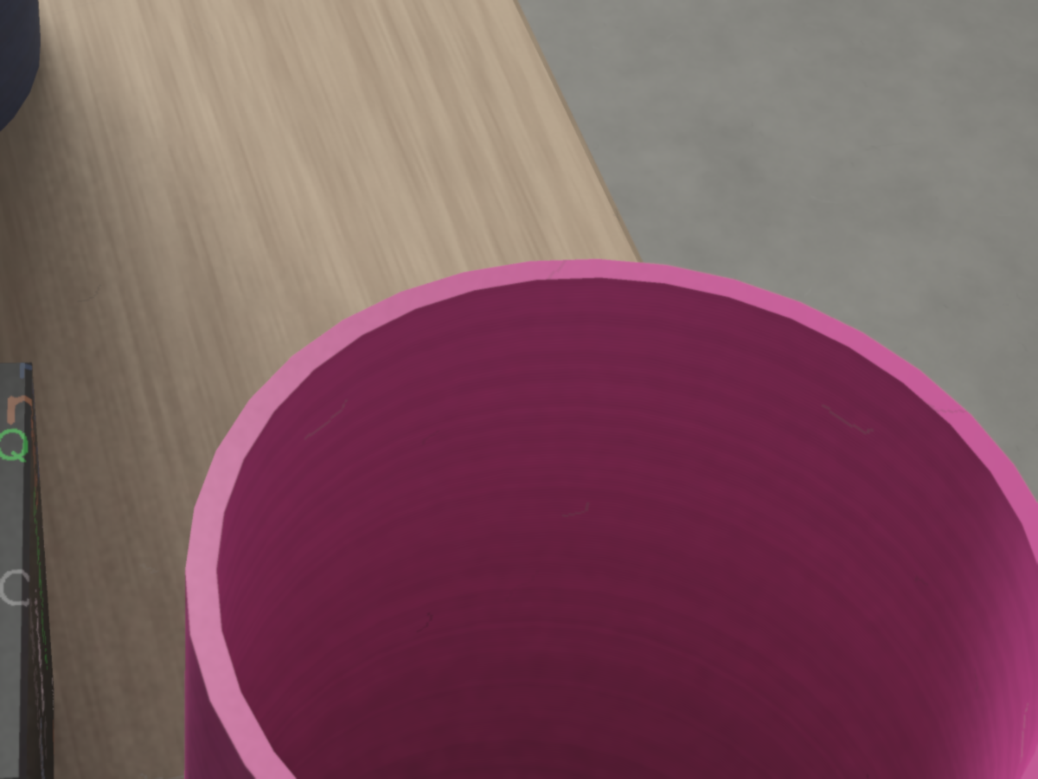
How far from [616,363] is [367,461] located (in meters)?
0.031

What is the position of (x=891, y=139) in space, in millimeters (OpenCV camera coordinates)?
(255, -171, 1602)

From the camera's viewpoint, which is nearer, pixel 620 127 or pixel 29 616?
pixel 29 616

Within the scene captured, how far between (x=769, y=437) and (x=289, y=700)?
0.228 feet

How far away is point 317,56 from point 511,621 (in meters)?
0.176

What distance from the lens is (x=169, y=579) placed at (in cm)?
36.5

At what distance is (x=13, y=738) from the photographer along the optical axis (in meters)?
0.256

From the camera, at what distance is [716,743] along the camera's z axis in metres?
0.319

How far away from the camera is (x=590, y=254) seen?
42.4 cm

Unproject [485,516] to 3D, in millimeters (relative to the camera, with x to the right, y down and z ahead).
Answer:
(-4, 16, 292)

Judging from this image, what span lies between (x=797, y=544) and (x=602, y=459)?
0.026m

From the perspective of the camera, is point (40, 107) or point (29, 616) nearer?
point (29, 616)

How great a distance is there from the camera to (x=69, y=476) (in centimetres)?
37.6

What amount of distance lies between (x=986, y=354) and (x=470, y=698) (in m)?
1.190

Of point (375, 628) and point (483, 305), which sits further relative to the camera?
point (375, 628)

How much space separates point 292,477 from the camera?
0.848 ft

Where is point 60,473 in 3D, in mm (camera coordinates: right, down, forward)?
(-74, 14, 377)

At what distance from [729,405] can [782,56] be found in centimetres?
140.5

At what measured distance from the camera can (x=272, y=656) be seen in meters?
0.280

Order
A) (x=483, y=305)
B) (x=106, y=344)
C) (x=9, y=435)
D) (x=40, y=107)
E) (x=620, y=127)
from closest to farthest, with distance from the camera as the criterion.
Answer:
1. (x=483, y=305)
2. (x=9, y=435)
3. (x=106, y=344)
4. (x=40, y=107)
5. (x=620, y=127)

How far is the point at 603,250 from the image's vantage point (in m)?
0.425

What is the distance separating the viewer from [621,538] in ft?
0.976

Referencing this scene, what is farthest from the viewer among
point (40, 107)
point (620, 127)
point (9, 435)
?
point (620, 127)
